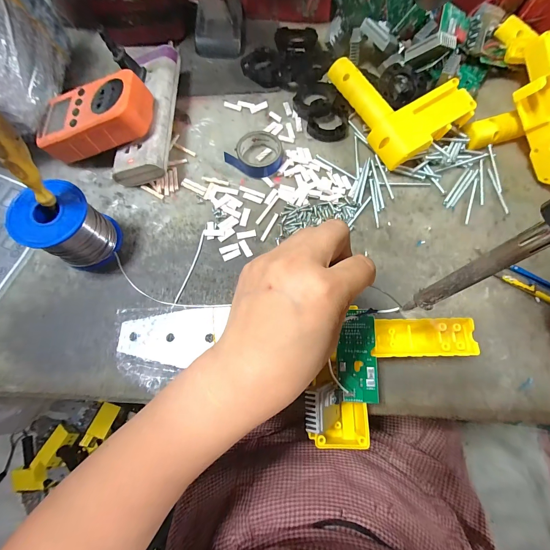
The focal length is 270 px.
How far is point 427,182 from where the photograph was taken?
32.2 cm

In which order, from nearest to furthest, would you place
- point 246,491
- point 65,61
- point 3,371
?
point 3,371 → point 246,491 → point 65,61

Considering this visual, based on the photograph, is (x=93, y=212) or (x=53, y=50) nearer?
(x=93, y=212)

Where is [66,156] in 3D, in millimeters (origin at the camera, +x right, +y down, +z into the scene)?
(-237, -135, 309)

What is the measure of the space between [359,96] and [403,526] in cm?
48.9

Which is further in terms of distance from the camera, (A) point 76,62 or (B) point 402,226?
(A) point 76,62

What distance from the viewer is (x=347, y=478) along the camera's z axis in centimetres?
32.0

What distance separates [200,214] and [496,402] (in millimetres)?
352

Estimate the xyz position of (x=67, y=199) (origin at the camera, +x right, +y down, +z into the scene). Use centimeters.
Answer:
(-18.1, -6.6, 23.8)

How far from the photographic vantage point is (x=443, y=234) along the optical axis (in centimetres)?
30.4

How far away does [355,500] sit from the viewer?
299 millimetres

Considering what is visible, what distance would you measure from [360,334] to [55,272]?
31.4cm

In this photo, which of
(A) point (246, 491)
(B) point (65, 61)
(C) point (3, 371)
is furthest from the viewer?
(B) point (65, 61)

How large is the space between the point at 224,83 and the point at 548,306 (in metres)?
0.461

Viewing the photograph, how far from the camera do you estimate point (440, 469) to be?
1.206 ft

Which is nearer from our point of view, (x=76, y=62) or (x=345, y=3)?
(x=345, y=3)

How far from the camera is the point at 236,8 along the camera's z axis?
0.383 m

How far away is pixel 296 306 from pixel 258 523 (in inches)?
11.68

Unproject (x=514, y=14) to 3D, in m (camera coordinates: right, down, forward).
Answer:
(0.325, -0.353, 0.368)

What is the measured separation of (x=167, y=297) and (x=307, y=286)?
0.193 m

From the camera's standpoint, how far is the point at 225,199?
0.311 meters

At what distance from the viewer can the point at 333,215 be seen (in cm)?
30.5

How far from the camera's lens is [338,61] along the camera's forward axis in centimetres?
33.2
